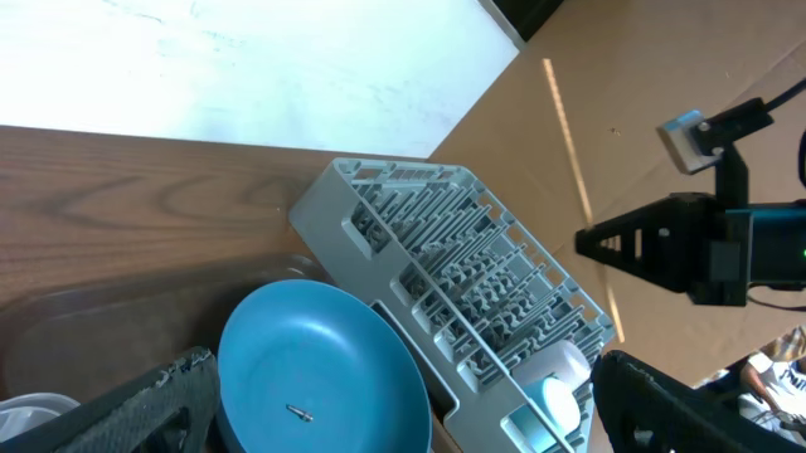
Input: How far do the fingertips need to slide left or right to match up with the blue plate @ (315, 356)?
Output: Just about 8.8 cm left.
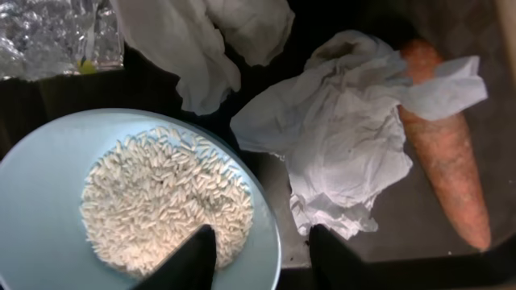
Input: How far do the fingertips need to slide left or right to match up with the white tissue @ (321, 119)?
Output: Just about 2.5 cm right.
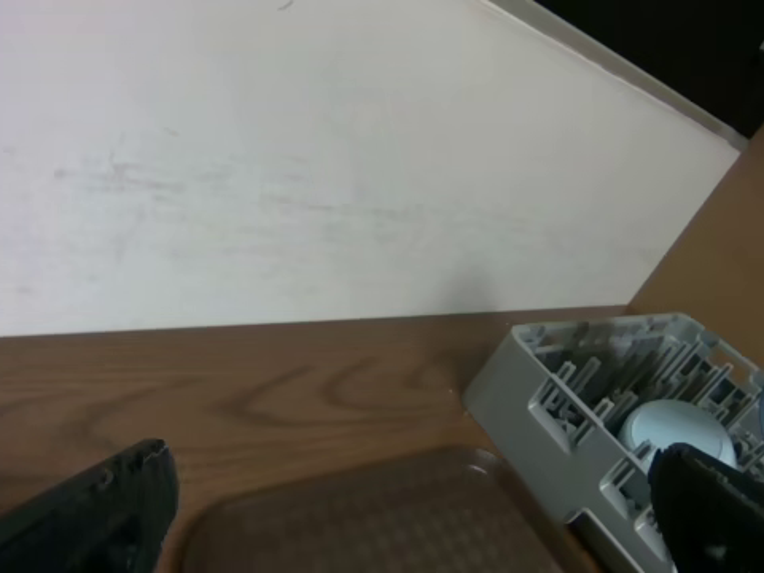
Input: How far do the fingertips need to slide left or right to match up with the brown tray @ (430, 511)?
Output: Just about 1.3 cm right.
